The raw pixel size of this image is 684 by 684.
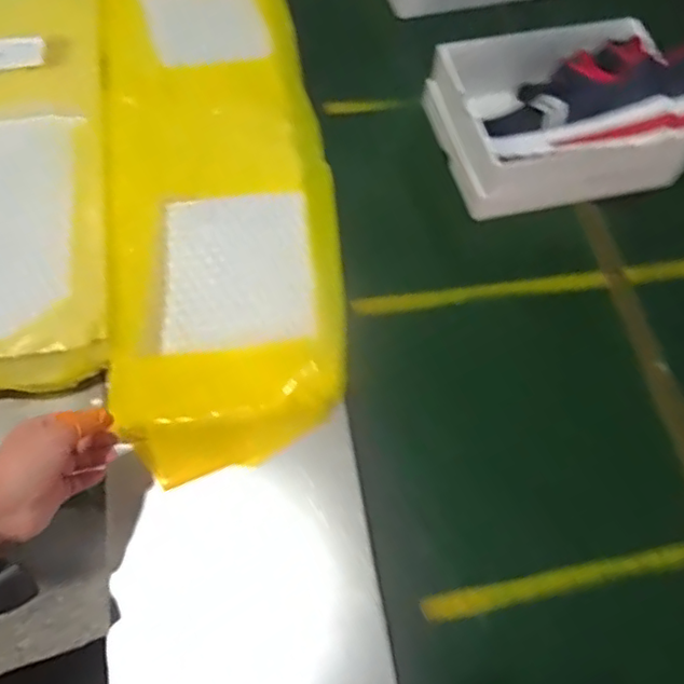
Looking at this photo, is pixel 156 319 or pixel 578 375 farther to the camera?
pixel 578 375

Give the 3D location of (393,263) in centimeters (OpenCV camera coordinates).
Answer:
(7.5, -11.5, 92.1)

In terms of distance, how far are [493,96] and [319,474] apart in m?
0.661

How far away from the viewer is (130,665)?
63.1cm

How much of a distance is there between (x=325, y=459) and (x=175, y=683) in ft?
0.894

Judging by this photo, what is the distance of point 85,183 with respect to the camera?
806 mm

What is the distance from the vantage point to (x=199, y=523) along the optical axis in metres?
0.705

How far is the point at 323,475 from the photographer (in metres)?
0.732

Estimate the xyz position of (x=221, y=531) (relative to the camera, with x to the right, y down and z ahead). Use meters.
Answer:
(-0.134, 0.211, 0.708)

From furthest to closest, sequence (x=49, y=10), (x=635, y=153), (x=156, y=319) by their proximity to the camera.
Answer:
(x=49, y=10) > (x=635, y=153) > (x=156, y=319)

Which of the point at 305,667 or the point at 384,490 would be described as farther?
the point at 384,490

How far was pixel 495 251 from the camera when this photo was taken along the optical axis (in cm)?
89.6

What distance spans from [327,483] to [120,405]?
0.811 feet

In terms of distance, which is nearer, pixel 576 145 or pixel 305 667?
pixel 305 667

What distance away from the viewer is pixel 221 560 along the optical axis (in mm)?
698

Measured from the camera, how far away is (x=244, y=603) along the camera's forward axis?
2.270ft

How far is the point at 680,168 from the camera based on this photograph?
90.5 centimetres

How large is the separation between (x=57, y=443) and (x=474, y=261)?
60.9 centimetres

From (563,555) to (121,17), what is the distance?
988 millimetres

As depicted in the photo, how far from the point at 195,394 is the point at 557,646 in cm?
48.0

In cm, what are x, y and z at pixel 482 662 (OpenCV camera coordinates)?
(15.8, 36.1, 71.7)

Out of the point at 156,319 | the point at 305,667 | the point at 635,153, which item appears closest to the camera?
the point at 305,667

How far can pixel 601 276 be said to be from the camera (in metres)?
0.859
